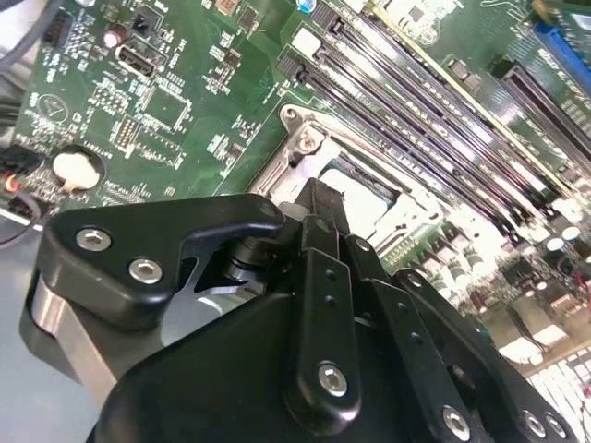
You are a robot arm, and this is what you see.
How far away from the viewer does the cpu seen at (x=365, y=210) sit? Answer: 18.4 centimeters.
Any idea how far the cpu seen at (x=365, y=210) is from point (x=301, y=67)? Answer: 7.9 centimeters.
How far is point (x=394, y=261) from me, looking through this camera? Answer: 21.5 centimeters.
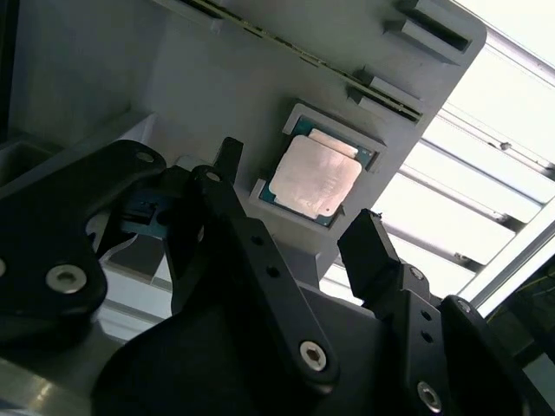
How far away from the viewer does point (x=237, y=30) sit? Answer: 17.1 centimeters.
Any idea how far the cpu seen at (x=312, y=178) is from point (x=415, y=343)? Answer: 12.4 centimeters.
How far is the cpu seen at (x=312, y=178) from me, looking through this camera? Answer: 19.2 centimeters.
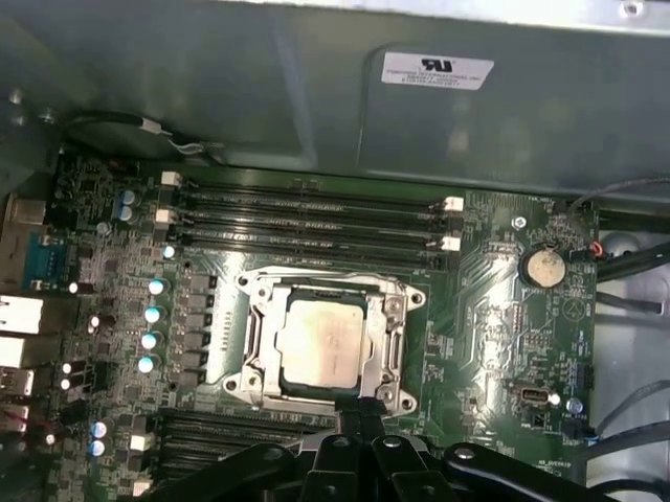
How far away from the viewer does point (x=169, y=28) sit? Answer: 11.4 centimeters.
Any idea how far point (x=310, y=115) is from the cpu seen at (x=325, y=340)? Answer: 11.2 centimeters.
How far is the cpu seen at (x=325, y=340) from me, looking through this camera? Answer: 21.5 centimeters.
